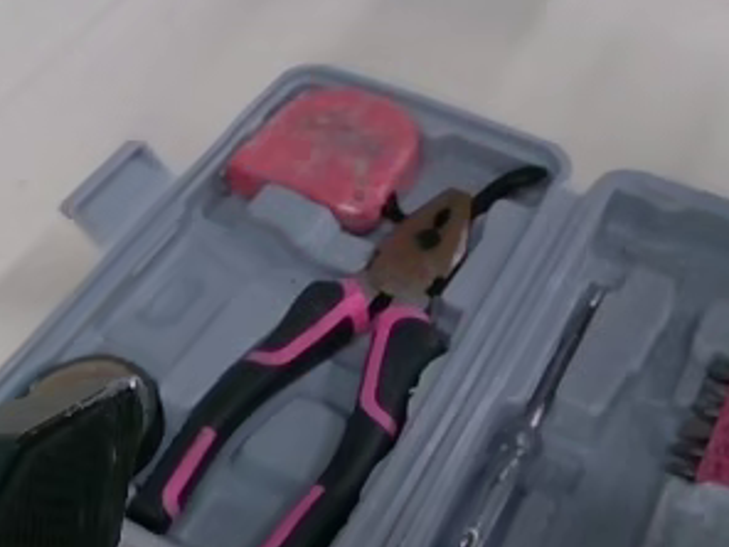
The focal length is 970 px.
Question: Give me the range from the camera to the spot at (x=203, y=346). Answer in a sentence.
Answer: The spot at (x=203, y=346) lies at roughly 31.0 centimeters from the camera.

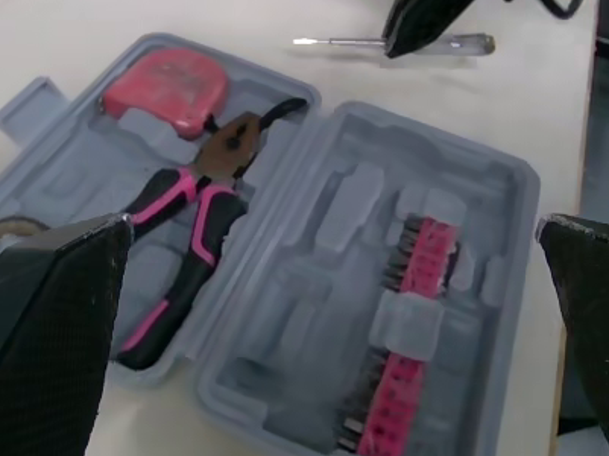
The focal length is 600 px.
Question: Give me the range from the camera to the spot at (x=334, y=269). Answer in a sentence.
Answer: The spot at (x=334, y=269) lies at roughly 28.8 centimeters from the camera.

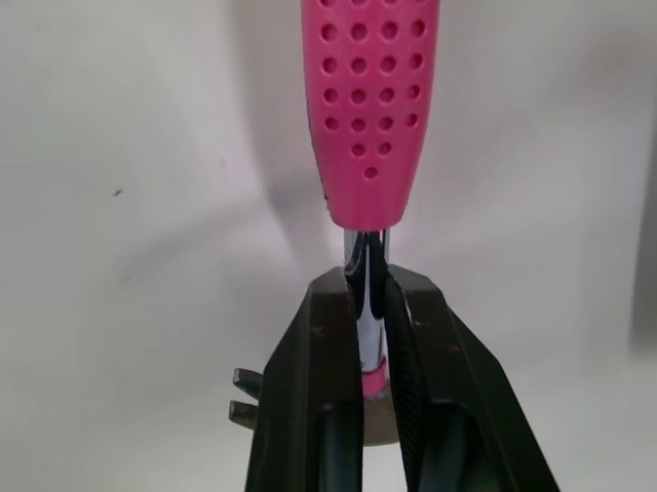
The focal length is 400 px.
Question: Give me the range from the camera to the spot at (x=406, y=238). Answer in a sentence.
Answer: The spot at (x=406, y=238) lies at roughly 11.3 centimeters from the camera.

